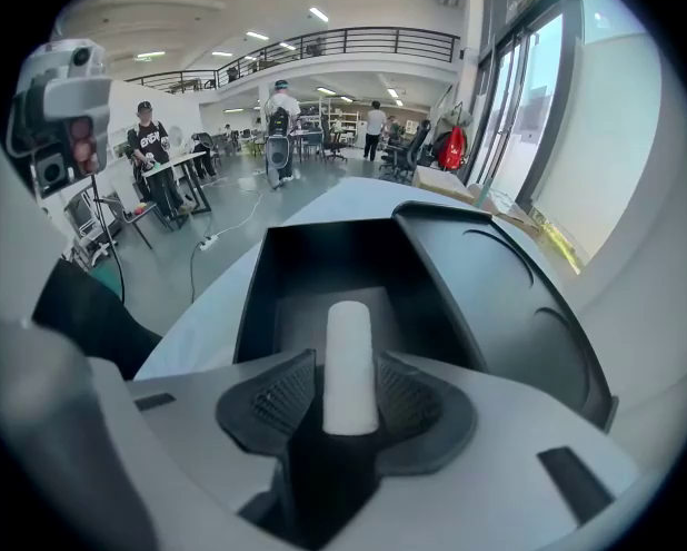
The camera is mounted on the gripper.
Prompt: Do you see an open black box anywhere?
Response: yes

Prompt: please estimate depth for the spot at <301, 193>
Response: The camera is separated from the spot at <301, 193> by 222.0 centimetres.

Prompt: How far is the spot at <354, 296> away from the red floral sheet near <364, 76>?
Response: This photo doesn't show any red floral sheet.

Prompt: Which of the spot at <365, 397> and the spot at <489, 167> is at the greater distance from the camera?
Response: Of the pair the spot at <365, 397> and the spot at <489, 167>, the one farther out is the spot at <489, 167>.

